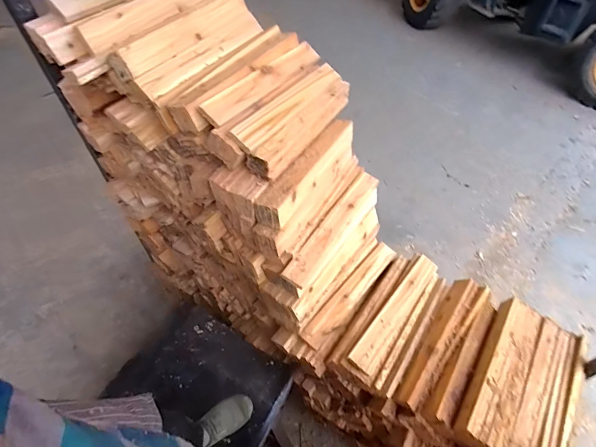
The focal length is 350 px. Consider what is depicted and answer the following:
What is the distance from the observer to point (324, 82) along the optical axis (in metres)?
1.102

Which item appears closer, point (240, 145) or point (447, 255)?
point (240, 145)

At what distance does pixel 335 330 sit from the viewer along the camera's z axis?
1.134 m

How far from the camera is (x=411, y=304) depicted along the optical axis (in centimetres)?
119.5

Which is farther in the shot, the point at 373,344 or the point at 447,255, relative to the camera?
the point at 447,255

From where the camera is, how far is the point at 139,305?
7.013 feet

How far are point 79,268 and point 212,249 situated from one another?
176.6 centimetres

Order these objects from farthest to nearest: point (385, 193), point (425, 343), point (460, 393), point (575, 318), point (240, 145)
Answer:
1. point (385, 193)
2. point (575, 318)
3. point (425, 343)
4. point (460, 393)
5. point (240, 145)

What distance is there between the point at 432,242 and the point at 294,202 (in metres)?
1.894

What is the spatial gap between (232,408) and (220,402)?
0.076m

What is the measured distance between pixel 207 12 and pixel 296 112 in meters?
0.419

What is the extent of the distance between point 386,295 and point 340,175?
0.450 metres

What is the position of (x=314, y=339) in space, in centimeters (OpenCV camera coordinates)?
(5.4, 37.2, 111.4)

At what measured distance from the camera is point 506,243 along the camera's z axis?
100.45 inches

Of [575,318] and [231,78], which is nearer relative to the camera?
[231,78]

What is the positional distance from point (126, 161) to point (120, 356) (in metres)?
1.463

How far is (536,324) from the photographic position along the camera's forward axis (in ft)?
3.774

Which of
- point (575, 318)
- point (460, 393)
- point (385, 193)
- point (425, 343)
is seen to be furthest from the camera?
point (385, 193)

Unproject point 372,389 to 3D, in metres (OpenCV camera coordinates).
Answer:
(0.220, 0.494, 1.032)

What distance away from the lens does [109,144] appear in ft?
3.776

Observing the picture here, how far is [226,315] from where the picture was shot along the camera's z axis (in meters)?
1.455

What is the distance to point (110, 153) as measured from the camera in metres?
1.179

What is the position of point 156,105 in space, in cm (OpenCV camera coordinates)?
(-38.2, -31.7, 93.5)
